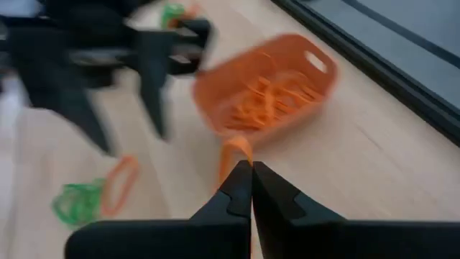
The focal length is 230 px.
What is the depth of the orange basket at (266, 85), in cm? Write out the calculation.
Real size ≈ 10.8 cm
Opposite edges: (249, 50), (287, 128)
Size in pixels = √((287 − 249)² + (128 − 50)²) = 87 px
Distance = focal length × real size / size in pixels = 230 × 10.8 / 87 = 28.6 cm
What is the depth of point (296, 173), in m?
0.254
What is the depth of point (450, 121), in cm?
23.2
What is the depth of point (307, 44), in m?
0.280
